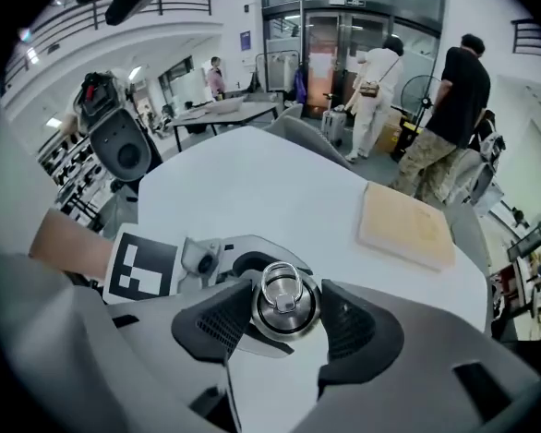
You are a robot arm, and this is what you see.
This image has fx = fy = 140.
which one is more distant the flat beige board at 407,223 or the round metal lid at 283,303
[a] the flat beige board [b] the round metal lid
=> a
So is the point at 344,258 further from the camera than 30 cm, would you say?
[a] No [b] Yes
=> a
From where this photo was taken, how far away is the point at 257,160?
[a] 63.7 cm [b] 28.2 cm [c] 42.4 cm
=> c
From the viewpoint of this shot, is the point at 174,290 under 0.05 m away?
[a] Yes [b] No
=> b
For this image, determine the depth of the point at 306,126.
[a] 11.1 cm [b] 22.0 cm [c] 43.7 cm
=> c
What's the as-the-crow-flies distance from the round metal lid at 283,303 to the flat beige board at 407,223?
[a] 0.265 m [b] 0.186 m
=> a
